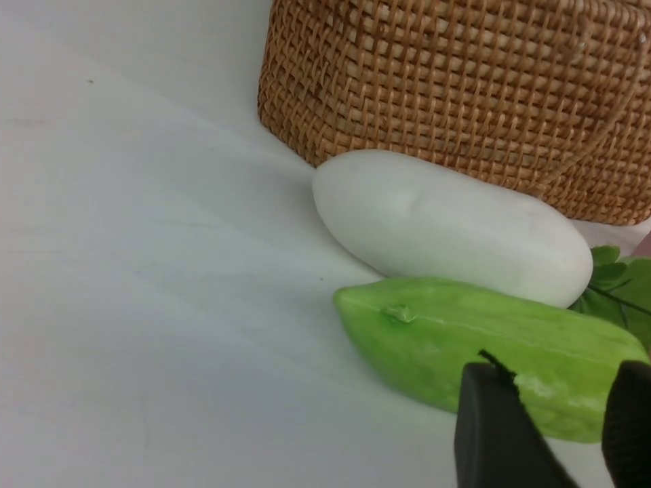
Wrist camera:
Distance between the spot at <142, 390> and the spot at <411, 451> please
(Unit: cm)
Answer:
Best guess: 10.1 centimeters.
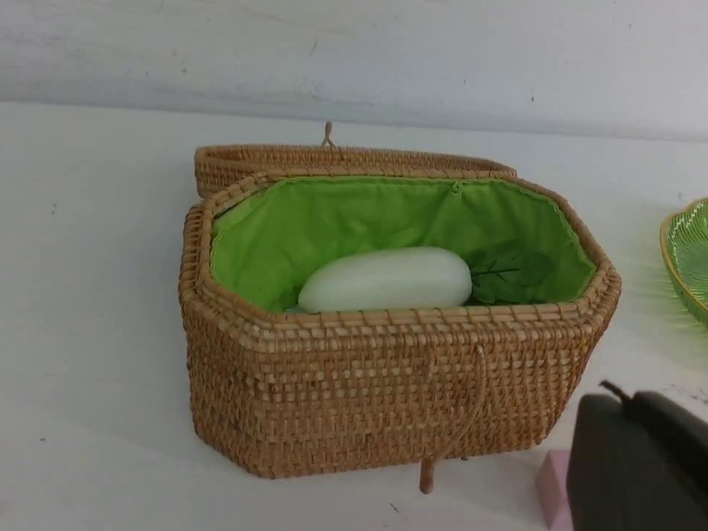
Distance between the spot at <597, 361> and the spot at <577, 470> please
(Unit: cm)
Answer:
Best guess: 45.0 centimeters.
